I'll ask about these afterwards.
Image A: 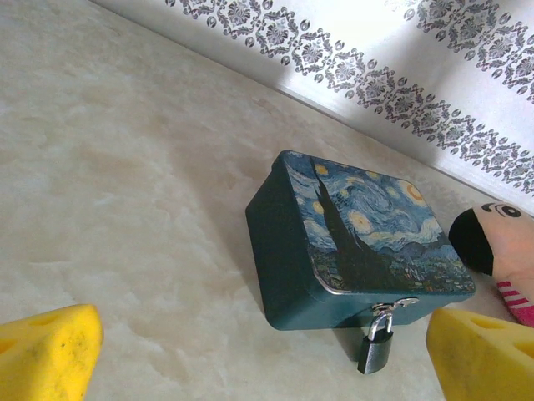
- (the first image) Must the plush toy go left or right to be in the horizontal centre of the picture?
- Left
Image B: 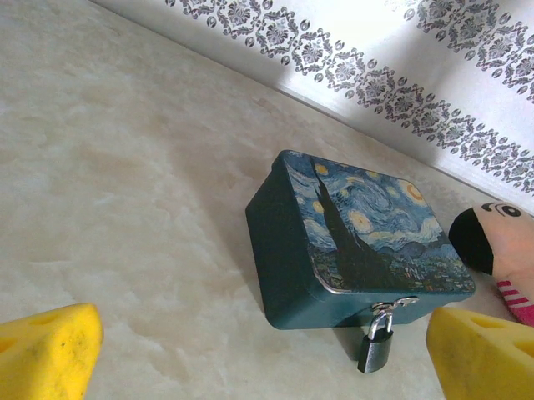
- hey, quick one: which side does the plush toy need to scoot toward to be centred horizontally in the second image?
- Left
